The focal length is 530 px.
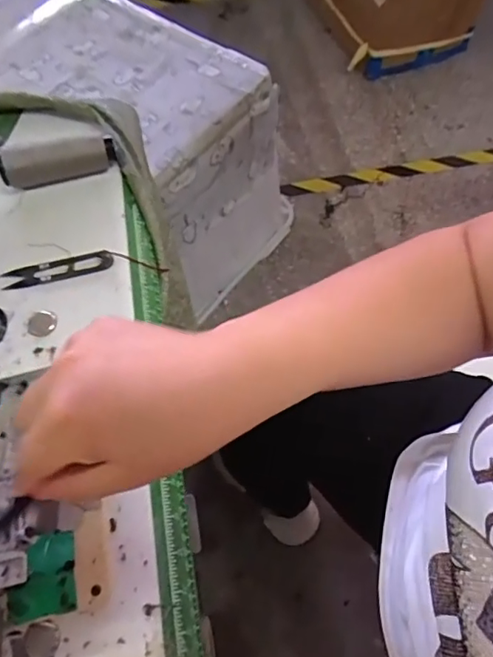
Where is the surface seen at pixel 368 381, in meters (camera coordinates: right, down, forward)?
(0.076, 0.033, 0.335)

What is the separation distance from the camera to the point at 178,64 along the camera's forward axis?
3.607 ft

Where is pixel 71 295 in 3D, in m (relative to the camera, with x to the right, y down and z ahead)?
(-0.159, -0.031, 0.484)

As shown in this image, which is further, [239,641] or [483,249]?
[239,641]

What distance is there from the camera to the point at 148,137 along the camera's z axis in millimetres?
985

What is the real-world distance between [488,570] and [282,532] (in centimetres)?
88.7

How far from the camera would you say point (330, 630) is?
106.1cm

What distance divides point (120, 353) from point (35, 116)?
0.460 meters

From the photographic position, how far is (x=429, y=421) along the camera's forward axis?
0.581 meters

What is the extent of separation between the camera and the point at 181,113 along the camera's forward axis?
40.26 inches

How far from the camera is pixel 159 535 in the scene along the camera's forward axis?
39.7 cm

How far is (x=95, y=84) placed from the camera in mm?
1070

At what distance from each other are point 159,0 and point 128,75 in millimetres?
1608

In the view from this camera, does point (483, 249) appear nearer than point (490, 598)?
No

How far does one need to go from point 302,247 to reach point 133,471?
128.5cm

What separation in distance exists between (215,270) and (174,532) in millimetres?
944

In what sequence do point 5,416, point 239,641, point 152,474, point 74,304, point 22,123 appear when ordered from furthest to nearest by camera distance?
point 239,641 → point 22,123 → point 74,304 → point 5,416 → point 152,474

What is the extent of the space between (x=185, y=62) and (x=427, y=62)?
3.696 feet

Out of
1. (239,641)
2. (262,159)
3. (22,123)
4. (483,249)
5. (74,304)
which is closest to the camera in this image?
(483,249)

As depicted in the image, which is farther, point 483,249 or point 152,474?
point 483,249

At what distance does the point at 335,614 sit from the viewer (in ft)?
3.515

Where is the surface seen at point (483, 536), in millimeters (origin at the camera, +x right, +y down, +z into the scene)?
(122, 107, 279)

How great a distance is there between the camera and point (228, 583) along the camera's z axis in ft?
3.545
